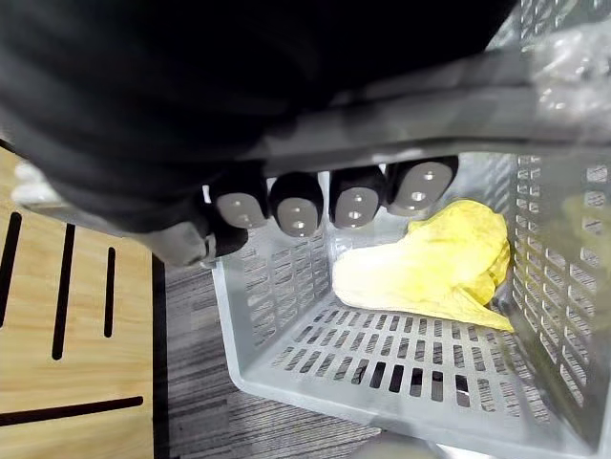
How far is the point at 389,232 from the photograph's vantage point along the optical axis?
1.195 ft

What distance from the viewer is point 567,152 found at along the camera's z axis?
61mm

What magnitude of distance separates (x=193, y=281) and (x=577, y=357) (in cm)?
86.7

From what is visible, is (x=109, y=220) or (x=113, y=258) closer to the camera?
(x=109, y=220)

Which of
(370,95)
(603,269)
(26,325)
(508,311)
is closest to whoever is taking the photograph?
(370,95)

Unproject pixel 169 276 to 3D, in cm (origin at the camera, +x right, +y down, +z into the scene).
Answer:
(-40.3, 11.3, 90.7)

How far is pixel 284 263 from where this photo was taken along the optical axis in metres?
0.29

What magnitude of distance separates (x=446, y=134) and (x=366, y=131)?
0.055 ft

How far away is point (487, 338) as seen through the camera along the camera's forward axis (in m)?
0.26

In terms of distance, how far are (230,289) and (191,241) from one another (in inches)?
5.80

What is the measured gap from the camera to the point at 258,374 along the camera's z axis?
247 mm

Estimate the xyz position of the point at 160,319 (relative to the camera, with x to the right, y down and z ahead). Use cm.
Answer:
(-41.5, 24.0, 87.6)

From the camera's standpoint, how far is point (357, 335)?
29.2cm

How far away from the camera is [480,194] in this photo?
1.092ft

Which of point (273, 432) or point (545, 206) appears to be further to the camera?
point (273, 432)

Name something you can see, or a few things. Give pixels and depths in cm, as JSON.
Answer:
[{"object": "yellow leafy vegetable", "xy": [430, 268], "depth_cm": 33.3}]

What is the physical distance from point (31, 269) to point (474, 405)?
2.506ft

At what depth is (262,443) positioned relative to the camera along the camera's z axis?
72.1 cm
